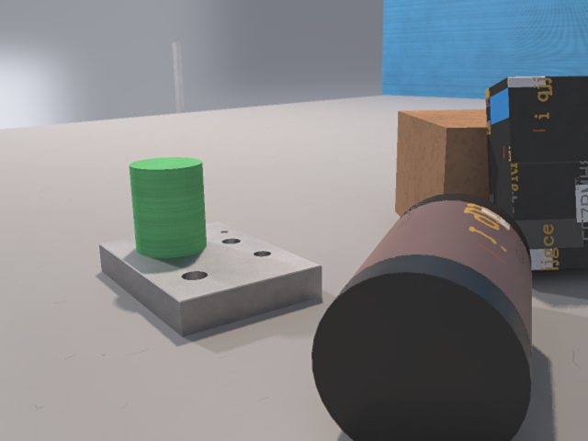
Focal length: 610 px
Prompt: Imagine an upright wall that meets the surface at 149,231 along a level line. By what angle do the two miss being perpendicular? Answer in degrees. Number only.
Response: 90

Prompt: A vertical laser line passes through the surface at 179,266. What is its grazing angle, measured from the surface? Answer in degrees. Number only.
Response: 90

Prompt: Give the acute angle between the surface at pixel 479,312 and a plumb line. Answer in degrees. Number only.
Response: 0

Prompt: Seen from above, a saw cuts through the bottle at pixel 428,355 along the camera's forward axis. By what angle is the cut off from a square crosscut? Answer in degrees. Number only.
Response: 69

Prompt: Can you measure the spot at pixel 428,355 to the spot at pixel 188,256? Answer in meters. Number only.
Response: 0.171

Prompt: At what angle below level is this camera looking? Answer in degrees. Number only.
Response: 15

